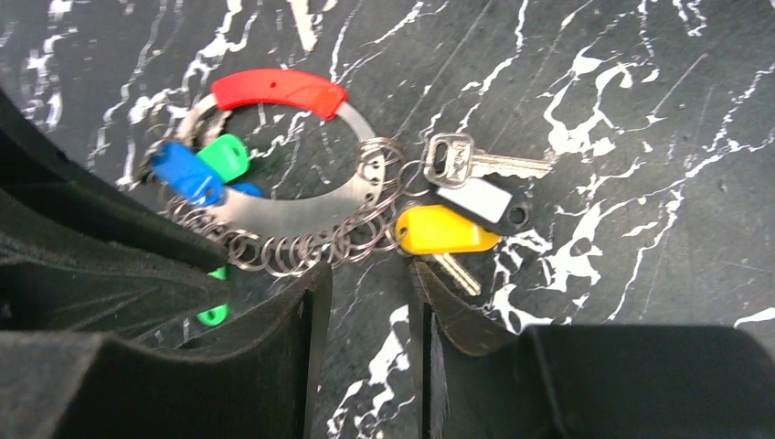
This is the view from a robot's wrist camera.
To drag the yellow key at (434, 232) away from the green key at (224, 155), should I pull it leftward in the picture? Format: JSON
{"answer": "no"}
Shove the yellow key at (434, 232) toward the blue key at (181, 169): does it go right or left in this picture? Format: JSON
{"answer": "left"}
